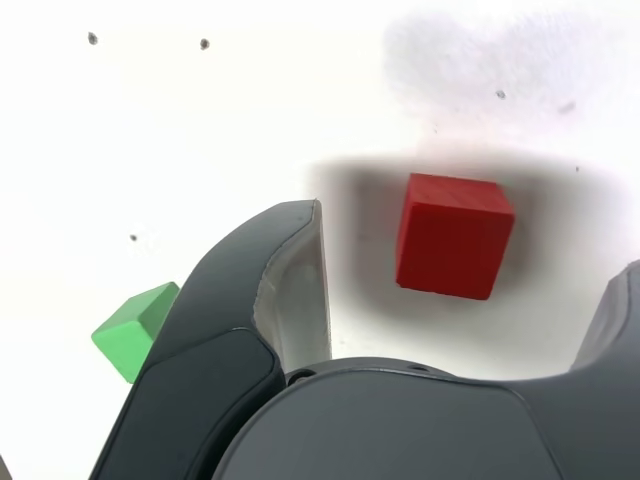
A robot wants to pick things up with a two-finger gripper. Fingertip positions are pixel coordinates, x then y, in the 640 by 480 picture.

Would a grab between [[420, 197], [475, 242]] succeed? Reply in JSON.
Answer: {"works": false, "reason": "too_narrow"}

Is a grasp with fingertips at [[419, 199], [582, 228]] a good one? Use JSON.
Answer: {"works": false, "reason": "finger_hits_object"}

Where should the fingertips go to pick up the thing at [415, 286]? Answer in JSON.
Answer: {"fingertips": [[380, 216], [514, 232]]}

